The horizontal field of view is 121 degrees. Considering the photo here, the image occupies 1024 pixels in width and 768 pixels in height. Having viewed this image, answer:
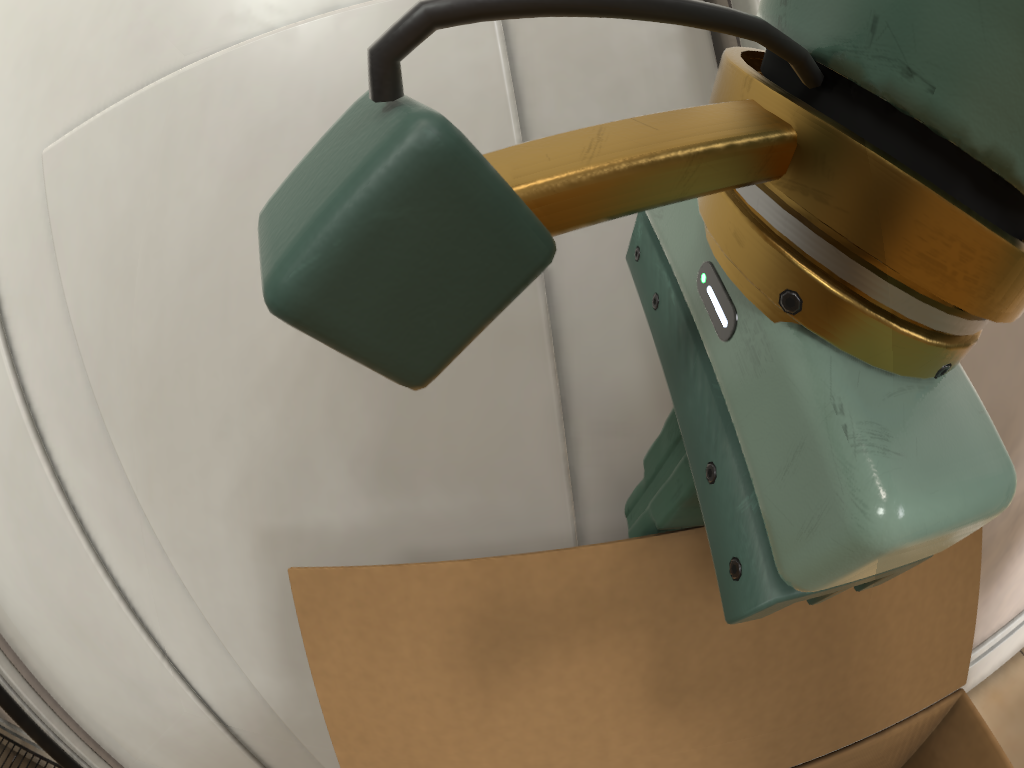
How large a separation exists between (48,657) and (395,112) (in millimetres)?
619

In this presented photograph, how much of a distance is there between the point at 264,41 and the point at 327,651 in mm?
251

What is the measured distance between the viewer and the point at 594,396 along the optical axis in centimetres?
22.1

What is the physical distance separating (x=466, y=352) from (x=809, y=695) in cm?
20.6

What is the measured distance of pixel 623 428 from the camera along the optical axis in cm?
22.8

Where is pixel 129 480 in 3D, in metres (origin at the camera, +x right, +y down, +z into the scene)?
(-0.220, 0.056, 0.215)

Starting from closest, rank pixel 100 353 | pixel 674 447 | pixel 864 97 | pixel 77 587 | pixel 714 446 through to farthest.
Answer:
pixel 864 97
pixel 714 446
pixel 674 447
pixel 100 353
pixel 77 587

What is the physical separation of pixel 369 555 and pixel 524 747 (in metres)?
0.127

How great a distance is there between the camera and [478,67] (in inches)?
6.42

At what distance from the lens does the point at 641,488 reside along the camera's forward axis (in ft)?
0.551

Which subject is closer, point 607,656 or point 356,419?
point 607,656

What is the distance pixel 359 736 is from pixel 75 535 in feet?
0.833

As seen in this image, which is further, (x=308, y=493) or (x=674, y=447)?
(x=308, y=493)

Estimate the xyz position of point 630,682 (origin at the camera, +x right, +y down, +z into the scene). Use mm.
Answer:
(43, 108, 149)

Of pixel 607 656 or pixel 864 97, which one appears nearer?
pixel 864 97

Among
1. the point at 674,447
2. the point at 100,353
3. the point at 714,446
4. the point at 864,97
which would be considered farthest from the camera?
the point at 100,353

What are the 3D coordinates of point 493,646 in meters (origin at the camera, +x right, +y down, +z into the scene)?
(-0.007, 0.093, 0.155)

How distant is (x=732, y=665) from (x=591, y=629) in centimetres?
5.8

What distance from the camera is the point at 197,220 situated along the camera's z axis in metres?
0.174

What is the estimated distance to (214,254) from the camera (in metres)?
0.180

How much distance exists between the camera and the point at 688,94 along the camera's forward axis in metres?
0.176

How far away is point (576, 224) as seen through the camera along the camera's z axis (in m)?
0.051

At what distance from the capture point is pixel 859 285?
0.054 meters
